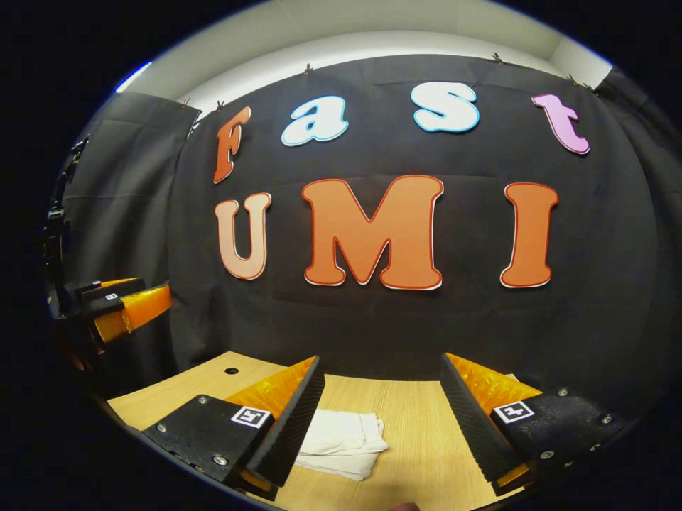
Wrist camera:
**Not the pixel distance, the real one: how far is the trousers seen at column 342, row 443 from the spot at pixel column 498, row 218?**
That's roughly 67.6 cm.

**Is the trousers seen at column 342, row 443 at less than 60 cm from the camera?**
yes

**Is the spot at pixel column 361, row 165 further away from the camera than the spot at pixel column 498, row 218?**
yes

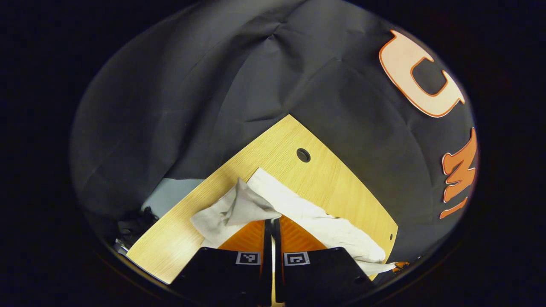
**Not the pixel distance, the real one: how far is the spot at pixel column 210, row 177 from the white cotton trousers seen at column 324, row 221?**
That's roughly 33.3 cm.

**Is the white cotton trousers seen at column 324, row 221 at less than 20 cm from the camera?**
no

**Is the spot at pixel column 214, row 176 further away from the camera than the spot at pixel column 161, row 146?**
no

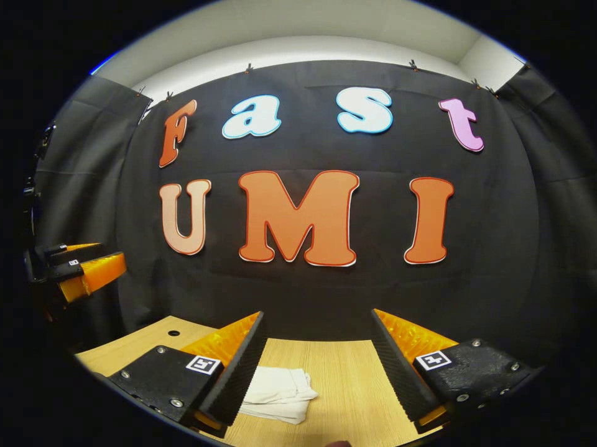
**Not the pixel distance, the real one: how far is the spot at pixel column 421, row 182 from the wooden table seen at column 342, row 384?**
That's roughly 69.7 cm.

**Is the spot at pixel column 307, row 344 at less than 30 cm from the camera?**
no

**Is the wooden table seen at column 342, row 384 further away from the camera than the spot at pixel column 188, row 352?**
yes

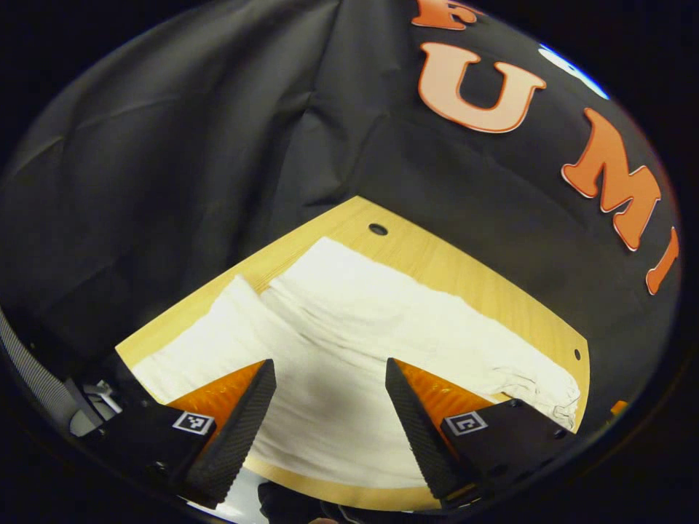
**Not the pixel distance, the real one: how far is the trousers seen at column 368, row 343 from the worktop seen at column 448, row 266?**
That's roughly 38.6 cm.

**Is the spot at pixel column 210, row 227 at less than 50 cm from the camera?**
no

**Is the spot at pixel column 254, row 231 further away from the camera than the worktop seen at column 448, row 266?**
yes

